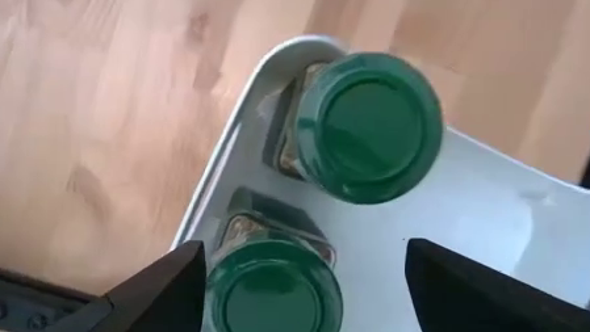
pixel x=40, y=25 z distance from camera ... 8.3 inches
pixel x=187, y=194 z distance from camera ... 9.1 inches
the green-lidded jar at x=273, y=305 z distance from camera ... 5.0 inches
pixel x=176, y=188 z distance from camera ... 9.0 inches
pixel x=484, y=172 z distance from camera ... 10.0 inches
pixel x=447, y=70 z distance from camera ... 9.8 inches
